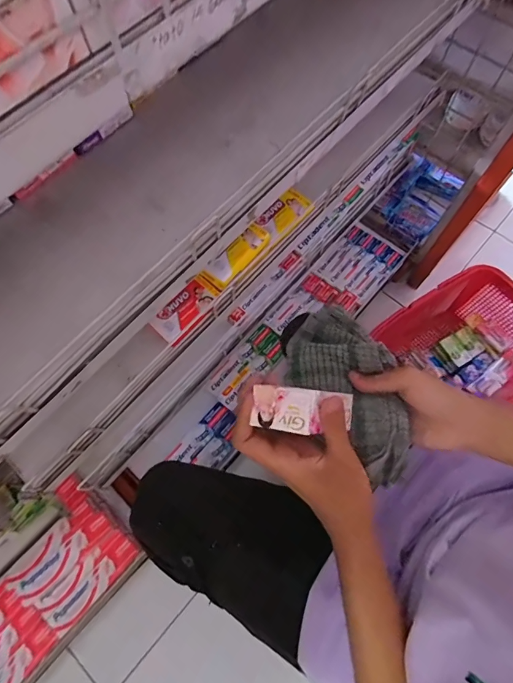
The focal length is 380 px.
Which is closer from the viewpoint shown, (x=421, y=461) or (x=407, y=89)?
(x=421, y=461)

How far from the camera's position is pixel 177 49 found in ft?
0.699

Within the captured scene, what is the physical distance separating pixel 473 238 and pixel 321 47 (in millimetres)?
829

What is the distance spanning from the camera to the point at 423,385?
13.61 inches

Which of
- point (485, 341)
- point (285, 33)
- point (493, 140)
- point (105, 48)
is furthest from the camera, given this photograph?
point (485, 341)

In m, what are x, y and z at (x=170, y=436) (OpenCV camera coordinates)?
(-0.192, 0.211, 0.840)

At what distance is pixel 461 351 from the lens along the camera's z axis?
95.5 cm

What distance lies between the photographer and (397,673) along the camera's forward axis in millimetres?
290

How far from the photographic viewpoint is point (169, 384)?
0.619 metres

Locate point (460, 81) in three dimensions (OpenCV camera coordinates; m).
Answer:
(0.369, -0.470, 0.683)

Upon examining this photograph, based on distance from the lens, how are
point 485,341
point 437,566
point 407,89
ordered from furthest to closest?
point 485,341 > point 407,89 > point 437,566

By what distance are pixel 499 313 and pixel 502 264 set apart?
0.358 m

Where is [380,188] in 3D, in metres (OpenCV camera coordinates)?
(0.246, -0.303, 0.746)

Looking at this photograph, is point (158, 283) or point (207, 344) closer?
point (158, 283)

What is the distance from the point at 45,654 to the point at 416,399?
818 millimetres

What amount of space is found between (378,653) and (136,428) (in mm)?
426

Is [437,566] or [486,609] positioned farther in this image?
[437,566]

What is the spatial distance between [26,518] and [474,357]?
3.221 ft

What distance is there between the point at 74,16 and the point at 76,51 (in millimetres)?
13

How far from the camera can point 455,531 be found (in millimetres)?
365

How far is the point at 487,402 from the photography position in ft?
1.111

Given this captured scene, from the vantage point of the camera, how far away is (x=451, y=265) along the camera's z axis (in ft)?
4.152

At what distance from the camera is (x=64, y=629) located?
71.8 centimetres
